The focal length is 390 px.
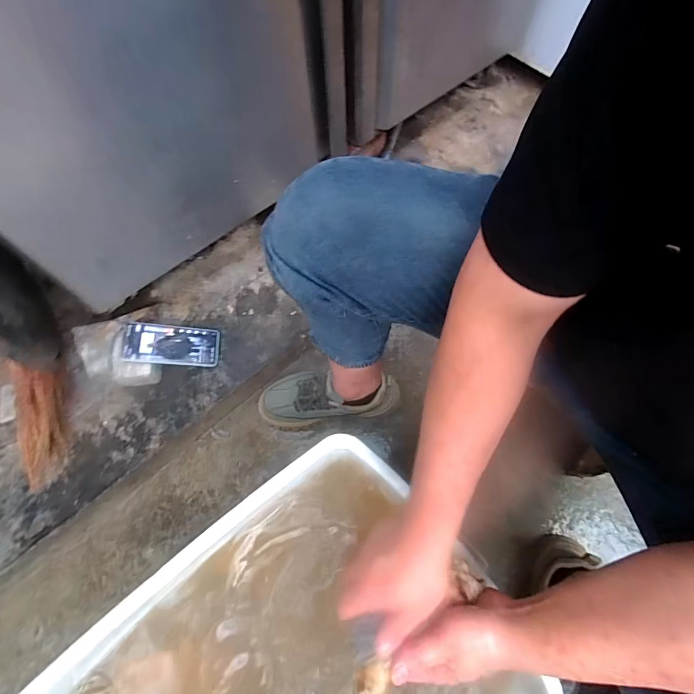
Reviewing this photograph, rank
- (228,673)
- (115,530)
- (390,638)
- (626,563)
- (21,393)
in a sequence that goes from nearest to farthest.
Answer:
(626,563) → (390,638) → (228,673) → (21,393) → (115,530)

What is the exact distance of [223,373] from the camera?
0.774 metres

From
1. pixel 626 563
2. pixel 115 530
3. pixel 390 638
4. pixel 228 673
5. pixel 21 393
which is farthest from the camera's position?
pixel 115 530

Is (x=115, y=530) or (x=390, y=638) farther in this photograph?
(x=115, y=530)

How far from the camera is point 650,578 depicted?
322mm

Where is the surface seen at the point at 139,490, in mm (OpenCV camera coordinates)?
(-398, 272, 780)

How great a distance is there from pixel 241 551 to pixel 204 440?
1.047ft

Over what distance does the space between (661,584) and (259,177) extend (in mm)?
723

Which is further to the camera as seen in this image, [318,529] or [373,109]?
[373,109]

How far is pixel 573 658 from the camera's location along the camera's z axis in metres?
0.330

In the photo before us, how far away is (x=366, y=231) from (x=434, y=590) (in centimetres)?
35.1

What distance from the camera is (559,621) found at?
34.9cm

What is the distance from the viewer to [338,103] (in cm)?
73.3

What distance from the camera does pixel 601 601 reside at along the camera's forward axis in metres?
0.334

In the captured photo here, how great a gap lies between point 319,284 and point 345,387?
0.302 m

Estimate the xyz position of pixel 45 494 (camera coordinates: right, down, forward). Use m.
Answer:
(-0.523, 0.252, 0.710)

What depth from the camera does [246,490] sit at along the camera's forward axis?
2.607 ft

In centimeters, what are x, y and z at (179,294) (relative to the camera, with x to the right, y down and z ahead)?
(-36.0, -11.8, 84.3)

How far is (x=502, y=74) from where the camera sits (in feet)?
3.609

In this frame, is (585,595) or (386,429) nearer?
(585,595)

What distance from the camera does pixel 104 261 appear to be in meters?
0.611

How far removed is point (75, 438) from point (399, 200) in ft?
2.411

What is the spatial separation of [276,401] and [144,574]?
14.75 inches
